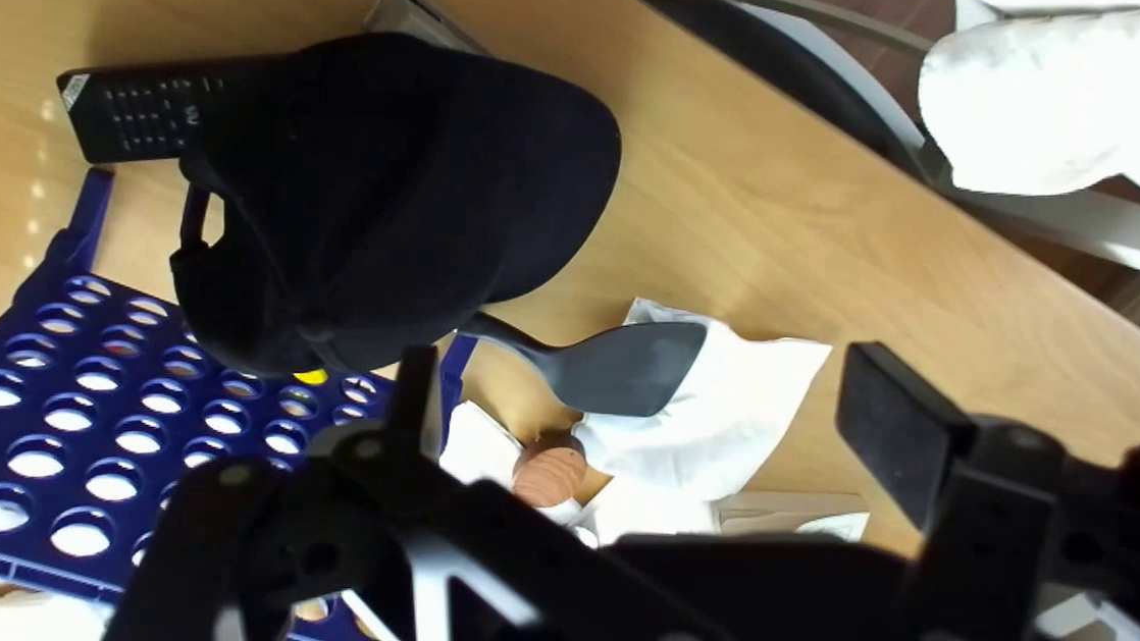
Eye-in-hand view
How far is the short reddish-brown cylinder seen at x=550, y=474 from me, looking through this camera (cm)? 58.2 centimetres
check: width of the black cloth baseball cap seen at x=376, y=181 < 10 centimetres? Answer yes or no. no
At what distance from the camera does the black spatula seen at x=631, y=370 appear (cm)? 54.3 centimetres
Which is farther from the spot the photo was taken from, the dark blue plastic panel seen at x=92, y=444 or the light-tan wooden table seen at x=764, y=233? the light-tan wooden table
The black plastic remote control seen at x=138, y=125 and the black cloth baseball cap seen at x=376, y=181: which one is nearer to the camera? the black cloth baseball cap
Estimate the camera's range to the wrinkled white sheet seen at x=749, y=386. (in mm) 569 millimetres
